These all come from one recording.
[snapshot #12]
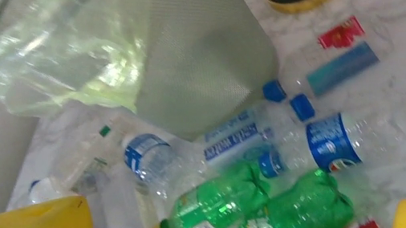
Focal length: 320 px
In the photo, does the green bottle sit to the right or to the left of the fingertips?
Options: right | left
right
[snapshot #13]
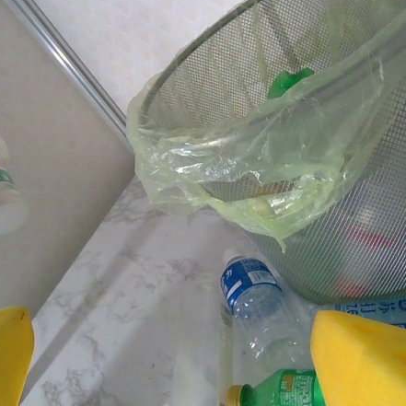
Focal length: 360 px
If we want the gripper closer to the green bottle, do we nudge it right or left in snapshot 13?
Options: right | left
right
